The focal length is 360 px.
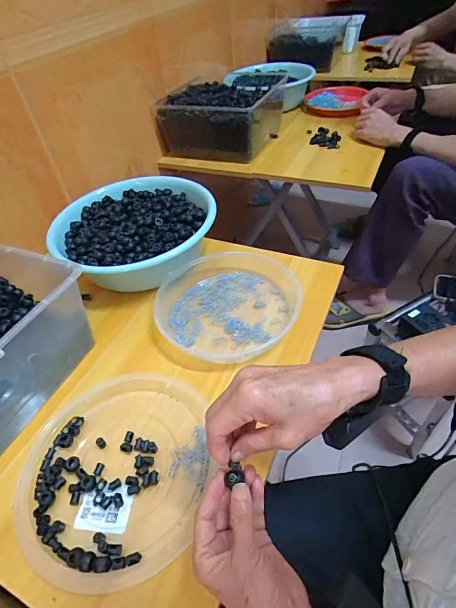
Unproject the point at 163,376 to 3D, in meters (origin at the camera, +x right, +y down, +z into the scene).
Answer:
(-0.091, 0.103, 0.506)

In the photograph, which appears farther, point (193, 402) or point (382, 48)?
point (382, 48)

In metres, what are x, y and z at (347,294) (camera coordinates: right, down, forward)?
(0.367, -0.029, 1.095)

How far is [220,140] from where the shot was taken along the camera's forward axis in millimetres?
958

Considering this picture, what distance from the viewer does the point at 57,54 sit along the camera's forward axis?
68.8 cm

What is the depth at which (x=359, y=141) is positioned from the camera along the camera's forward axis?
0.935m

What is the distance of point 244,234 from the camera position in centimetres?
150.1

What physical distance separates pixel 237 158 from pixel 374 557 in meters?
0.951

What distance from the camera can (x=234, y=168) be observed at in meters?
0.934

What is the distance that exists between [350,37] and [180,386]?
1.700 m

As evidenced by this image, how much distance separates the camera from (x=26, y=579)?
0.361 m

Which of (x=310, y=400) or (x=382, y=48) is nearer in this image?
(x=310, y=400)

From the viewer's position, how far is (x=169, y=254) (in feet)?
1.878

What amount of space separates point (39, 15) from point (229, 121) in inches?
16.52

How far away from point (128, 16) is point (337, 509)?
962 mm

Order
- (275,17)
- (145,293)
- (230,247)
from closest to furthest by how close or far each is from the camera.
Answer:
(145,293)
(230,247)
(275,17)

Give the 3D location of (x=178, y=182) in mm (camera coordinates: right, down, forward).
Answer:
(-103, -250, 735)

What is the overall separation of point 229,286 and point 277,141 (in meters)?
0.599

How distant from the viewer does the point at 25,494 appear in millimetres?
411

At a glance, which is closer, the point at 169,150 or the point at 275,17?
the point at 169,150

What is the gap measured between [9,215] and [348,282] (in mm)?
874

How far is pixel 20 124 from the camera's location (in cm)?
65.6

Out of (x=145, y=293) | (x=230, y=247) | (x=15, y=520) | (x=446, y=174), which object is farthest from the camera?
(x=446, y=174)
